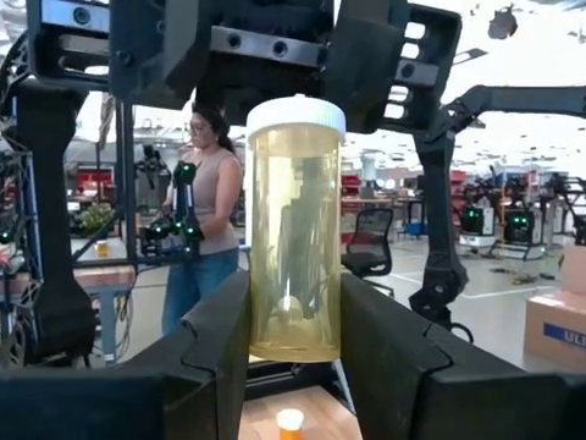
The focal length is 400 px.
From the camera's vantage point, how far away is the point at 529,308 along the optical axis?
270.9 centimetres

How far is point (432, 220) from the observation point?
0.693 meters

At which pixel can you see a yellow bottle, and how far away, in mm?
(294, 232), 100 mm

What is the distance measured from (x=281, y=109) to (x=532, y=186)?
233.93 inches

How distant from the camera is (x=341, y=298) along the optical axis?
3.82 inches

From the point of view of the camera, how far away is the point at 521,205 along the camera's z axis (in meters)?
5.252

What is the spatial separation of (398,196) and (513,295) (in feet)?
5.870

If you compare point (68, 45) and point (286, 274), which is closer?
point (286, 274)

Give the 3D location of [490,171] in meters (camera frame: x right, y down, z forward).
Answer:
(2.589, -0.636, 5.412)

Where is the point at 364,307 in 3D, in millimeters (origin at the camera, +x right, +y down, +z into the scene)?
(15, 18, 84)

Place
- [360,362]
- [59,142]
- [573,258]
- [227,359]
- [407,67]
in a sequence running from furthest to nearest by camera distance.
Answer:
[573,258] > [59,142] > [407,67] > [360,362] > [227,359]

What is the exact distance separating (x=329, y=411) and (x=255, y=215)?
487 millimetres

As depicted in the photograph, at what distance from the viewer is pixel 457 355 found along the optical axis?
0.066 m

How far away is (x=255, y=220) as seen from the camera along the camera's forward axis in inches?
4.12

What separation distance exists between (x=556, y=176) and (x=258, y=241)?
589.5cm

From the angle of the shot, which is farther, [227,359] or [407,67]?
[407,67]

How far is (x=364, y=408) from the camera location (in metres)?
0.084

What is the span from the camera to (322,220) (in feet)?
0.334
